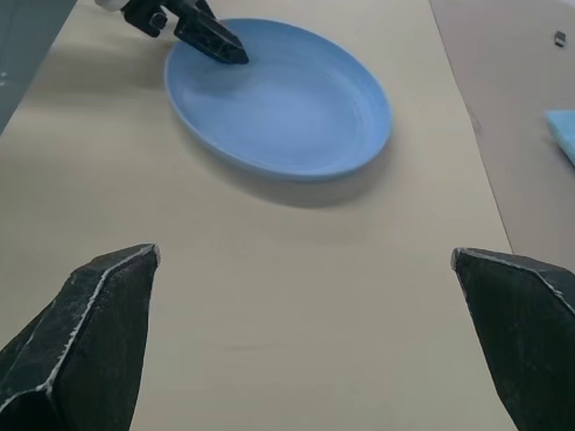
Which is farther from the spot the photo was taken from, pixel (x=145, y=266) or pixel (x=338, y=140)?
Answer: The more distant is pixel (x=338, y=140).
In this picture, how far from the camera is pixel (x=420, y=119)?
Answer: About 423 mm from the camera.
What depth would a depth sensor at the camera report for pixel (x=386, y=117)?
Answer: Maybe 380 mm.
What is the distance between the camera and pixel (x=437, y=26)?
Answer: The camera is 542 mm from pixel (x=437, y=26).
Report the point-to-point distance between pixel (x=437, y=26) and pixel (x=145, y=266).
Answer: Around 548 mm, point to point.
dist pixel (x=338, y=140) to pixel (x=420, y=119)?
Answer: roughly 99 mm
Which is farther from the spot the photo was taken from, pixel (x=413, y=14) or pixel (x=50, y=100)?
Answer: It would be pixel (x=413, y=14).
